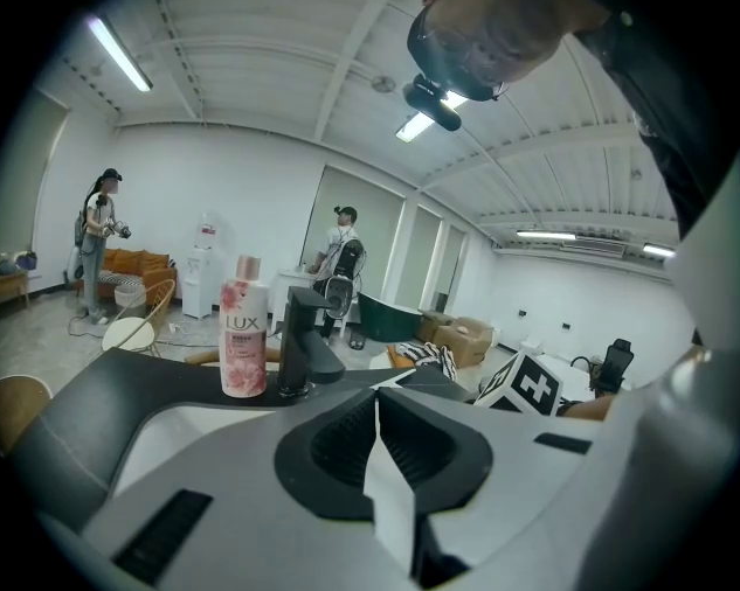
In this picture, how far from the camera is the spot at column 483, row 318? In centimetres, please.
About 444.2 cm.
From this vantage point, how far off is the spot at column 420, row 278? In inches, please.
About 138.7 in.
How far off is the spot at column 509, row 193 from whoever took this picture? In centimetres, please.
About 215.3 cm.
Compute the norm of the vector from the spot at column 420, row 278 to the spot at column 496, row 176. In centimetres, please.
About 224.8 cm.
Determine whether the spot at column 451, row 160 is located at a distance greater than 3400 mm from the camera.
No.
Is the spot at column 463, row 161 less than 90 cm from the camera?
No.
